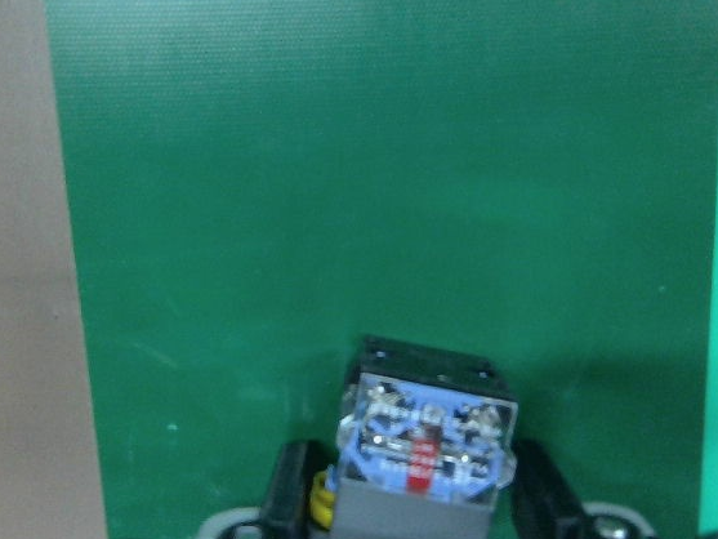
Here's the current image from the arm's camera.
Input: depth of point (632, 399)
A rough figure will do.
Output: 171 millimeters.
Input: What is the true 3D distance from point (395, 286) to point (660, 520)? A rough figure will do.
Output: 107 millimeters.
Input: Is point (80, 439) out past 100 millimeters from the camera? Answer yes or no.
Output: Yes.
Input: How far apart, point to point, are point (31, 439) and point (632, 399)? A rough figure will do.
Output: 213 millimeters.
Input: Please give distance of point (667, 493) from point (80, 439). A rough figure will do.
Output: 204 millimeters.
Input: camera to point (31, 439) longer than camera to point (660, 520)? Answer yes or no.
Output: Yes.
